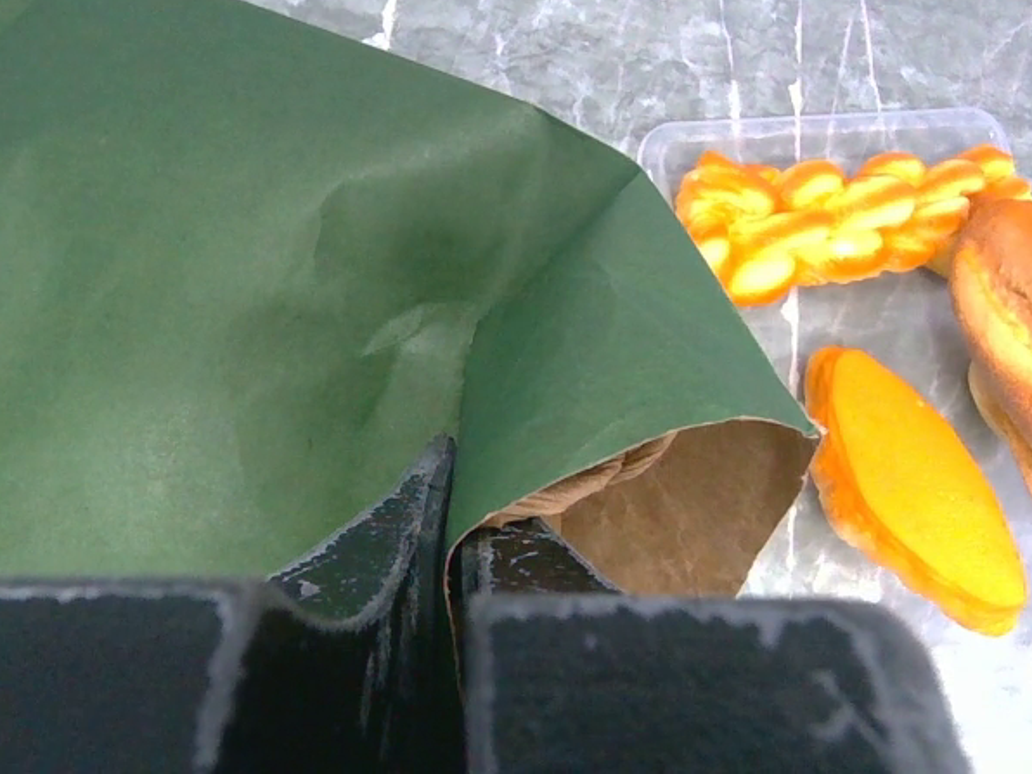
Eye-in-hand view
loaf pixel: (837,220)
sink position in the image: Sink not found.
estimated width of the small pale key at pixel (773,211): No small pale key in this image.
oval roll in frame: True.
